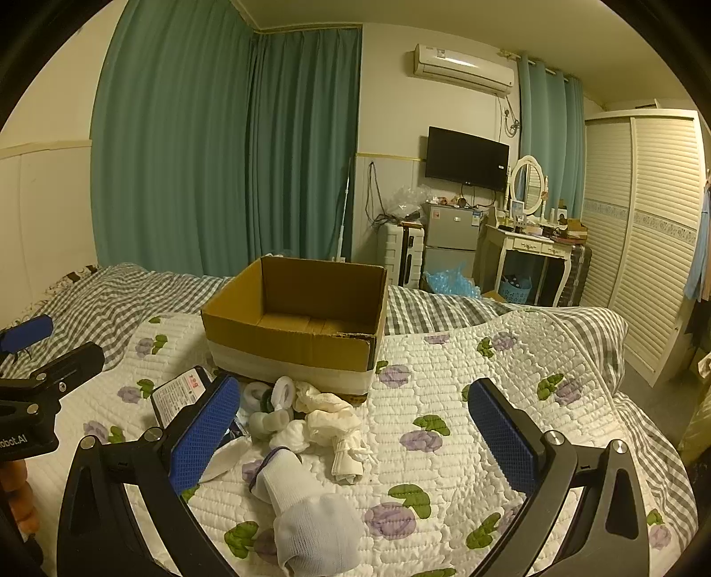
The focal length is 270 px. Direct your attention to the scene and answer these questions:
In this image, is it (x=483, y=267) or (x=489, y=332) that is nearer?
(x=489, y=332)

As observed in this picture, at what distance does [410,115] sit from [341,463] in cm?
231.2

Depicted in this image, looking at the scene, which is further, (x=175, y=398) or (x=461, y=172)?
(x=461, y=172)

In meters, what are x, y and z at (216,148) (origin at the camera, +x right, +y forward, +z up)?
(-0.918, 1.442, 0.992)

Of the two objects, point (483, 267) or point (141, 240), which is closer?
point (141, 240)

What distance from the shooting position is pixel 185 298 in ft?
1.699

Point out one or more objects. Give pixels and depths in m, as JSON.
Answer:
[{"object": "bed", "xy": [448, 473], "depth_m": 0.235}, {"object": "white sock", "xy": [307, 519], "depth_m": 0.150}, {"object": "crumpled cream cloth", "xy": [325, 409], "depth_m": 0.275}, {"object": "folded cream sock", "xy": [347, 466], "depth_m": 0.230}, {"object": "cardboard box", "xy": [298, 320], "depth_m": 0.475}]

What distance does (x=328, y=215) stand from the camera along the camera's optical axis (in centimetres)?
219.6

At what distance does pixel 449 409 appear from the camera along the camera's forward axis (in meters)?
0.323

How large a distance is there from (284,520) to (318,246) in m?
2.247

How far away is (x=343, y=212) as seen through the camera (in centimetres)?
215.8

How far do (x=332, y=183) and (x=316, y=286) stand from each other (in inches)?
73.57

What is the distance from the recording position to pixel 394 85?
5.654 ft

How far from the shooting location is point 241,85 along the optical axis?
1.493m

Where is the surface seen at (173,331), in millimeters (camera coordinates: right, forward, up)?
(-317, 400, -59)

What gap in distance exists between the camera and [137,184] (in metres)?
0.830

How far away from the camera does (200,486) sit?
0.644ft

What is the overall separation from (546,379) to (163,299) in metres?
0.736
